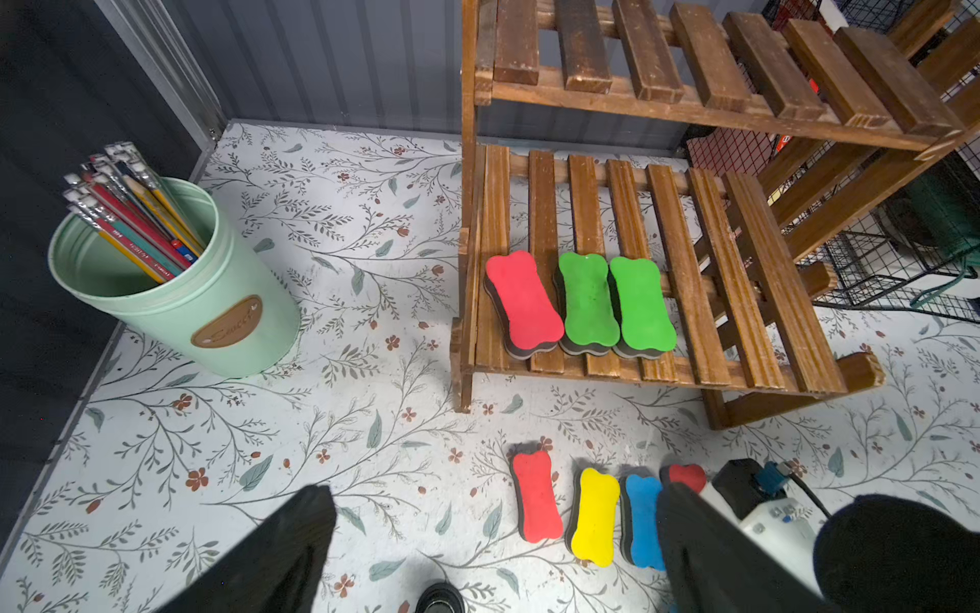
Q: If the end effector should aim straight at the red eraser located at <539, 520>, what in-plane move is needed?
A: Shift 45 mm right and 213 mm down.
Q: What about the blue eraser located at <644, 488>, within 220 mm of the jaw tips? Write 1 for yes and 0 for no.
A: 0
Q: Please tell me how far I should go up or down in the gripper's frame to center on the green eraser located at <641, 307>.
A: Shift 23 mm down.
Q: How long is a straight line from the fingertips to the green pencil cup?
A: Estimated at 290 mm.
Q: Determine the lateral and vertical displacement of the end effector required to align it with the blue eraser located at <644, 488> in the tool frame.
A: Move 149 mm right and 208 mm down.
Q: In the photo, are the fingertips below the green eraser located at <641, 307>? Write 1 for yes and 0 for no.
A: 1.
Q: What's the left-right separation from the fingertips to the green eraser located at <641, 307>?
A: 107 mm right or so.
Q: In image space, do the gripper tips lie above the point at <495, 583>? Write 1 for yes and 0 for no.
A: 1.
